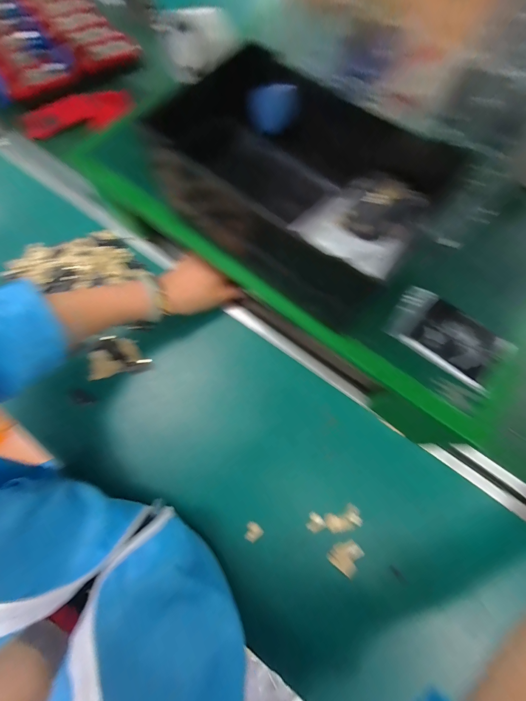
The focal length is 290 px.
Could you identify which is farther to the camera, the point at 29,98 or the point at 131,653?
the point at 29,98

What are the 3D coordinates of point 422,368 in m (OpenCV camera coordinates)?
(0.169, 0.019, 0.302)

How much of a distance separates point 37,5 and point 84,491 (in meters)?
0.937

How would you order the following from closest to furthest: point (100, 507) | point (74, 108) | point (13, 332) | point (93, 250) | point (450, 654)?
point (100, 507) → point (13, 332) → point (450, 654) → point (93, 250) → point (74, 108)

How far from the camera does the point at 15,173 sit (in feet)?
2.118

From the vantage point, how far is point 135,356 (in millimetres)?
411

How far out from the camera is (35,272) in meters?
0.445

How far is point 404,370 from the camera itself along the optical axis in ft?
1.008

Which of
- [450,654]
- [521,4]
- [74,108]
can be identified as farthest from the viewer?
[521,4]

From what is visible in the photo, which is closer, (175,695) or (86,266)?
(175,695)

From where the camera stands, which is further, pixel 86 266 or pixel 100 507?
pixel 86 266

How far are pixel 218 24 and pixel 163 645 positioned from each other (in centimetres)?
62.2

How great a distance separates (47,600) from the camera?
16.7 centimetres

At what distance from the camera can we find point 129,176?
1.410 feet

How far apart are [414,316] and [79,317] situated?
15.13 inches

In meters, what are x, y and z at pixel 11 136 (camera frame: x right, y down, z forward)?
(-0.468, -0.398, 0.531)

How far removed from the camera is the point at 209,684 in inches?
8.16

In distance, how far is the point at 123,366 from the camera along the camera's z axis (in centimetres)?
40.5

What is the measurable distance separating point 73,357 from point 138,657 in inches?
13.57

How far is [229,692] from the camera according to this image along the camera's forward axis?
0.212 meters

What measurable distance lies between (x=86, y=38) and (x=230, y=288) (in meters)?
0.667

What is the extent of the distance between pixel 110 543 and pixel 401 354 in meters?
0.319

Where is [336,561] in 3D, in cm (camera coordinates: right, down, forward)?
(8.5, 24.4, 33.1)
